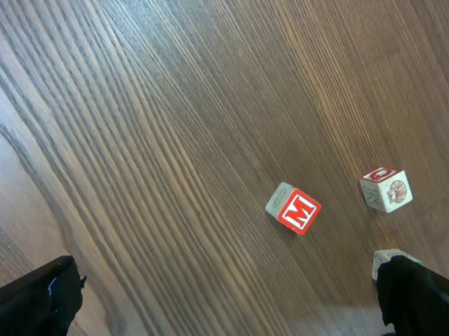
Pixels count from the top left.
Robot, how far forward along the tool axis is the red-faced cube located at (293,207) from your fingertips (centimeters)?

14.5 cm.

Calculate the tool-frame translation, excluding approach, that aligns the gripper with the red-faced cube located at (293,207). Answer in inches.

Right by 1.9 in, then down by 3.0 in.

